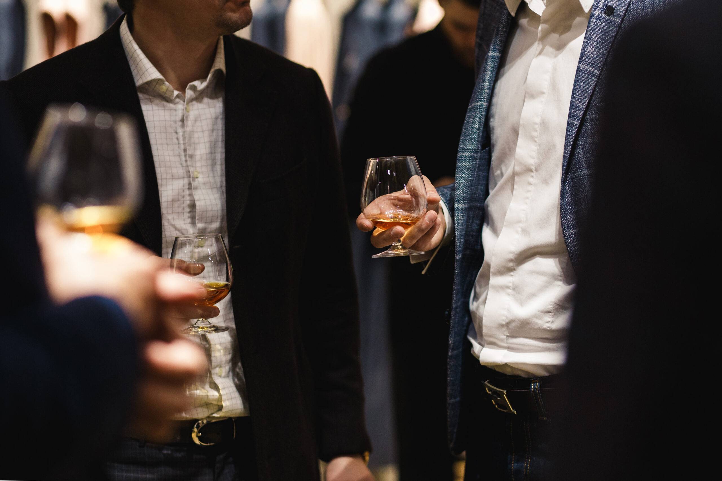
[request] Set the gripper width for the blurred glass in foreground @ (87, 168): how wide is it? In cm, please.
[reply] 7.7
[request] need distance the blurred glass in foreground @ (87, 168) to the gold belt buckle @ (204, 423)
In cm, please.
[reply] 43.2
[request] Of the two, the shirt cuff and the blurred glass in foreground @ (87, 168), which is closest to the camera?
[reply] blurred glass in foreground
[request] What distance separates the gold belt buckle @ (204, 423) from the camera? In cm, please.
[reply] 102.6
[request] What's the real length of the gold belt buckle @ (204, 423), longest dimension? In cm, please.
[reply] 5.1
